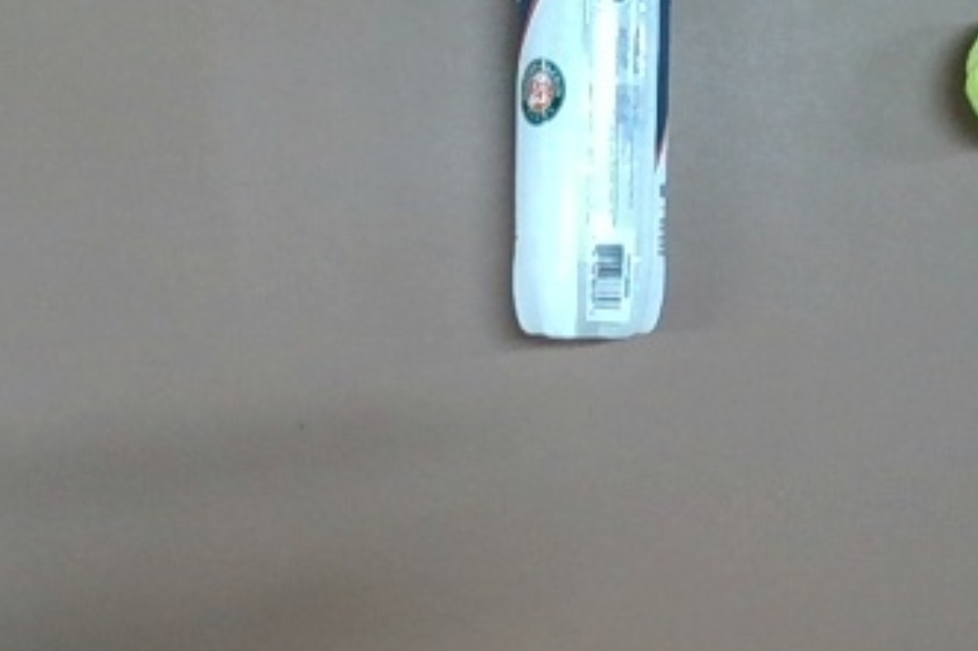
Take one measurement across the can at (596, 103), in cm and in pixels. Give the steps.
Physical size ≈ 7.1 cm
Opposite edges: (517, 101), (667, 105)
Size in the image = √((667 − 517)² + (105 − 101)²) = 150 px
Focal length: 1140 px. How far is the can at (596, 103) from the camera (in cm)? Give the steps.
Distance = focal length × physical size ÷ size in the image = 1140 × 7.1 ÷ 150 = 54.0 cm
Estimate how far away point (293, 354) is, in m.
0.620
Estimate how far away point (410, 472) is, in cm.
63.3
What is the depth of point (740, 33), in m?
0.582
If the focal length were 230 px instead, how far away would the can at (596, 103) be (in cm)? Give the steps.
Distance = focal length × physical size ÷ size in the image = 230 × 7.1 ÷ 150 = 10.9 cm
